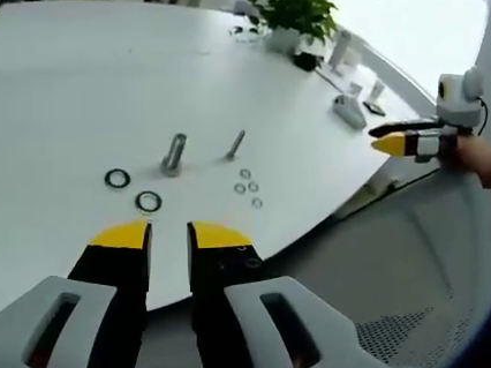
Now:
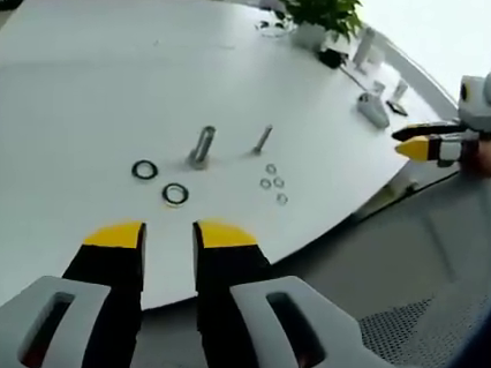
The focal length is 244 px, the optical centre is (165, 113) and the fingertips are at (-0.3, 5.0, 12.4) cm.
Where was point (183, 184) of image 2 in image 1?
[156, 192]
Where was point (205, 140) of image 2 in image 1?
[177, 147]
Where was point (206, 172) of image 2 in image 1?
[179, 179]
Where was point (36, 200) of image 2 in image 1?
[13, 209]
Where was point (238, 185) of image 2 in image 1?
[211, 190]
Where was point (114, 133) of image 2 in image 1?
[87, 141]
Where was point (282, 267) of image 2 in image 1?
[269, 269]
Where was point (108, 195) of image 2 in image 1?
[83, 204]
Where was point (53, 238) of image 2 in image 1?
[33, 247]
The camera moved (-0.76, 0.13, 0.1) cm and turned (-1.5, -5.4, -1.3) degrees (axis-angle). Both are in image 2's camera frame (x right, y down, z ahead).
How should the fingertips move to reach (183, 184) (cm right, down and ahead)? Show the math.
In image 1: (156, 192)
Lens distortion: small
Corrected for the turn = (156, 192) rotated by (1.5, 5.4, 1.3) degrees = (177, 185)
Parallax in x = 177 - 183 = -6 px, too small to triangulate
Depth by eye: about 32.3 cm
Right of the camera: about 2.5 cm
Down from the camera: about 9.7 cm
Offset = (right, down, depth) - fingertips = (2.5, 9.7, 32.3) - (-0.3, 5.0, 12.4) = (2.8, 4.7, 19.9) cm
Between the fingers? no
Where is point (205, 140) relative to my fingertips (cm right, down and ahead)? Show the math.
In image 1: (177, 147)
Lens distortion: small
Corrected for the turn = (177, 147) rotated by (1.5, 5.4, 1.3) degrees = (199, 141)
Parallax in x = 199 - 205 = -6 px, too small to triangulate
Depth by eye: about 31.7 cm
Right of the camera = (x - centre x) * depth / focal length = (205 - 165) * 31.7 / 244 = 5.2 cm
Down from the camera = (y - centre y) * depth / focal length = (140 - 113) * 31.7 / 244 = 3.5 cm
Offset = (right, down, depth) - fingertips = (5.2, 3.5, 31.7) - (-0.3, 5.0, 12.4) = (5.5, -1.5, 19.3) cm
Between the fingers? no
